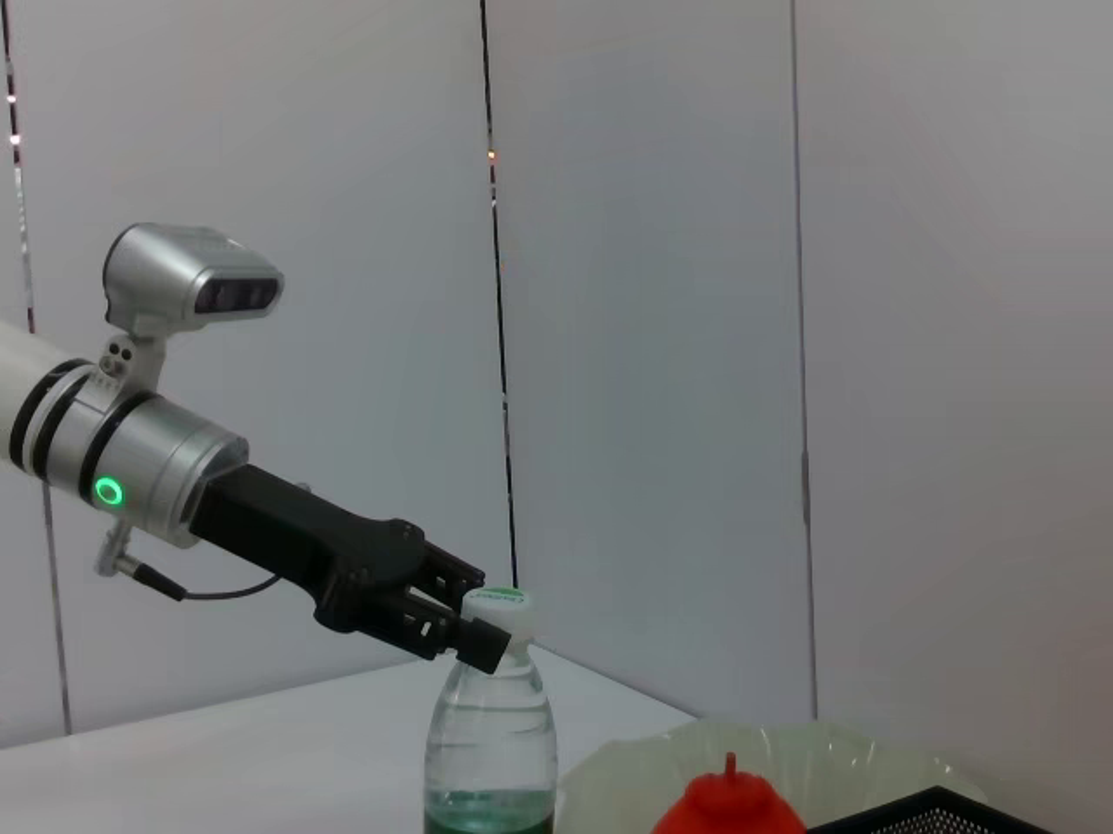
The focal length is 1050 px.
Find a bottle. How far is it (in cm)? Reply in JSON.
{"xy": [493, 737], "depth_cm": 46.5}
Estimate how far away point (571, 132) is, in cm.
88.7
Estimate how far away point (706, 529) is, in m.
0.78
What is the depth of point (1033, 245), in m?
0.54
